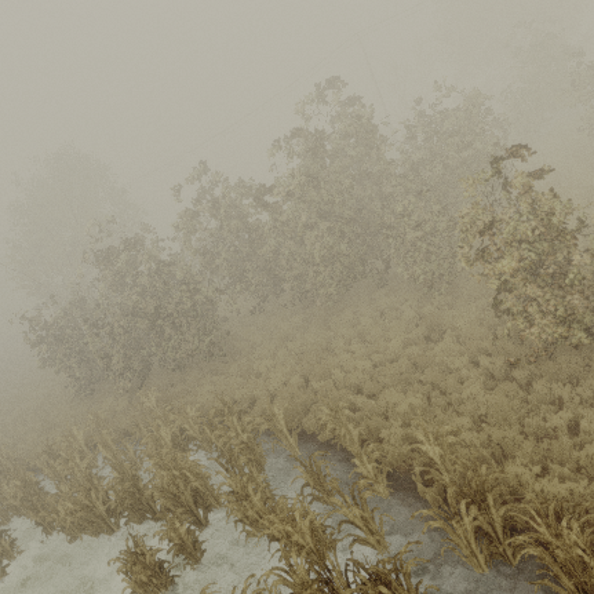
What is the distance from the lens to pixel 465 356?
36.1 ft

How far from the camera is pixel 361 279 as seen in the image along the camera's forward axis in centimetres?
1673

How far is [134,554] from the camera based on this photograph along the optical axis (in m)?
8.19

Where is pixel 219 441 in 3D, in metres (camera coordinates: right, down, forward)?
(-1.88, 3.46, 10.29)

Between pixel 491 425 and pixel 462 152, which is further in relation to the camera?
pixel 462 152

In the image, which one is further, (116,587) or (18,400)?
(18,400)

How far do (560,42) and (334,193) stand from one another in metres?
20.7

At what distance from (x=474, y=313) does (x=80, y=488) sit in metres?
11.7

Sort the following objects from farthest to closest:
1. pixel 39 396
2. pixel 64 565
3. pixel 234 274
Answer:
pixel 39 396 > pixel 234 274 > pixel 64 565

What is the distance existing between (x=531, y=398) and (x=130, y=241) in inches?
650

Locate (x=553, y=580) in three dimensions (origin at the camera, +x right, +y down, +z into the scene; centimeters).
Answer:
(342, 386, 638)

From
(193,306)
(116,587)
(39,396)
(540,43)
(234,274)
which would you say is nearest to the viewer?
(116,587)

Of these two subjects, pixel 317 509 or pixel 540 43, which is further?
pixel 540 43

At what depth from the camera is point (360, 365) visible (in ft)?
41.1

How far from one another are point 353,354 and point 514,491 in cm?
625

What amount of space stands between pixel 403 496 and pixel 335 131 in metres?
13.7

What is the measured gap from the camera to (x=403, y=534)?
7.89 metres

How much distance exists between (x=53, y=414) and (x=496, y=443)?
19957mm

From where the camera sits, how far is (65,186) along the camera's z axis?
1309 inches

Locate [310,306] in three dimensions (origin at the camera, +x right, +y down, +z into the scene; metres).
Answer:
(0.49, 0.44, 19.11)

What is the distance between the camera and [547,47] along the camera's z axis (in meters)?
26.2
